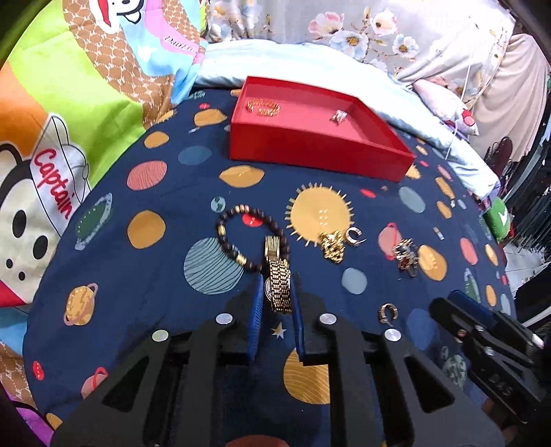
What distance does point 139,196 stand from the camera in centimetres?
18.0

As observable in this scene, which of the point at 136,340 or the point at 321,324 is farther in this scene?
the point at 136,340

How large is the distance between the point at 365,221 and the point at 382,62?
1.268 metres

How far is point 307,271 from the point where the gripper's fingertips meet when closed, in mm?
44

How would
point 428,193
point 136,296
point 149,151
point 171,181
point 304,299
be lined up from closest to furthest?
point 304,299 → point 136,296 → point 171,181 → point 149,151 → point 428,193

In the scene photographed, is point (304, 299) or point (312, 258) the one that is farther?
point (312, 258)

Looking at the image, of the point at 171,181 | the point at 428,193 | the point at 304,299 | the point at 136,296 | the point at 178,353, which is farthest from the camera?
the point at 428,193

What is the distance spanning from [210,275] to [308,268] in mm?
77

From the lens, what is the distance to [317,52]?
2.730 feet

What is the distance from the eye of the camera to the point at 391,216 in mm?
223

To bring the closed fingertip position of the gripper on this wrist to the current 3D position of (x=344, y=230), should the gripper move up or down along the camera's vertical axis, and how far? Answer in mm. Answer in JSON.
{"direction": "up", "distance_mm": 27}

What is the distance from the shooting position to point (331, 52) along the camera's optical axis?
0.843 m

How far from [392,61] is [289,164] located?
1255 mm

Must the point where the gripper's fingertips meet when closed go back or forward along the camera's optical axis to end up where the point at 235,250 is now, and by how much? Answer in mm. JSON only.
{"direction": "forward", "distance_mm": 33}

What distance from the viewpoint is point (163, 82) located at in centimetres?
29.7

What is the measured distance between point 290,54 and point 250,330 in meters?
1.035

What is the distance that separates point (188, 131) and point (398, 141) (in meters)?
0.310

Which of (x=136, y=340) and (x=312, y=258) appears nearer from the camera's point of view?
(x=136, y=340)

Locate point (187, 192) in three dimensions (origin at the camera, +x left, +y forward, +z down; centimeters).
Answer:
(8.7, 19.3, -3.1)

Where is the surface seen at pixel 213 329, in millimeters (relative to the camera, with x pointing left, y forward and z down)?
(23, 69, 39)

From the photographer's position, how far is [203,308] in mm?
132

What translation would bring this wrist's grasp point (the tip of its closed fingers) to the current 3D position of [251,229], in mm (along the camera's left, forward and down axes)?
(21, 51, -30)

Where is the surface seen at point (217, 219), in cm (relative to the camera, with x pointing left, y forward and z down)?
(5.1, 18.0, -0.3)

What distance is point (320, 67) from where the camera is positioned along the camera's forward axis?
62.0 centimetres

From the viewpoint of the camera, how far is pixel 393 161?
23.8 cm

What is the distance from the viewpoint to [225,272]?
0.152 metres

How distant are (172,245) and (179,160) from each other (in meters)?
0.115
